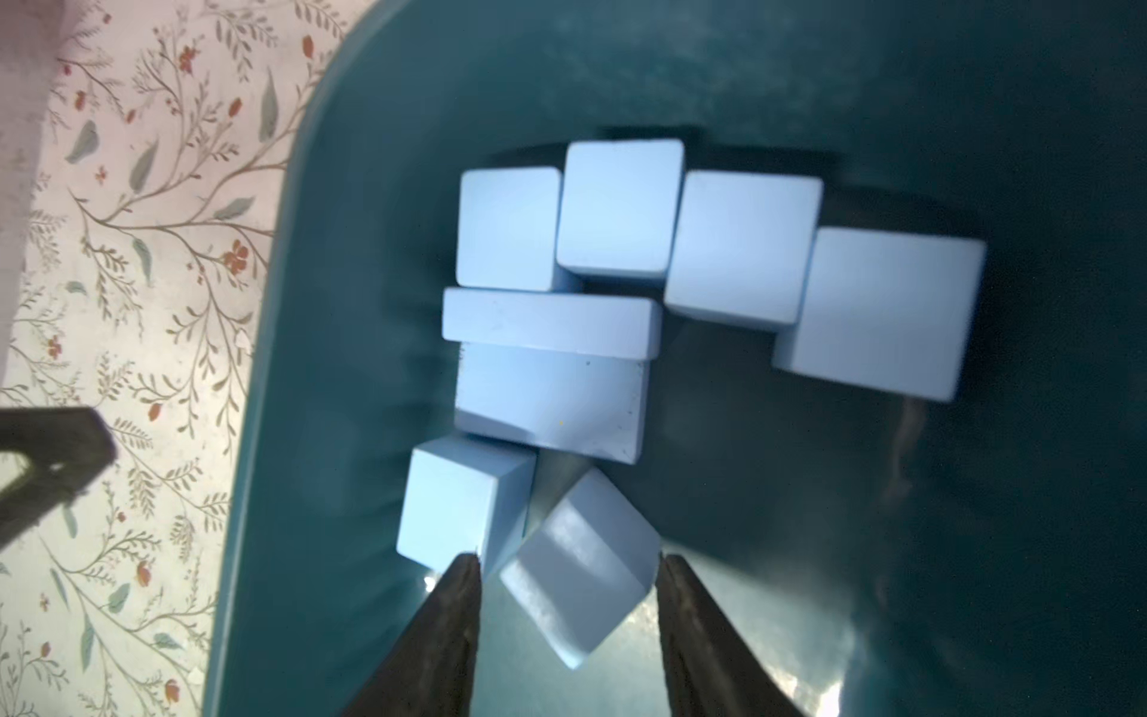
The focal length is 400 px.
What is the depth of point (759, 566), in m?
0.12
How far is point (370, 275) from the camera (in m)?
0.11
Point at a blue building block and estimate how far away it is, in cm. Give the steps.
Location: (621, 211)
Edges: (561, 200), (677, 210)
Size in pixels = √((677 − 561)² + (210 − 200)²) = 116 px
Actual size ≈ 2.9 cm
Distance = focal length × actual size / size in pixels = 400 × 2.9 / 116 = 10.0 cm
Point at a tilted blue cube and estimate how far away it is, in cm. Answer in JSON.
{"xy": [583, 596], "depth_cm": 10.0}
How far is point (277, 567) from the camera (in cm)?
10.1
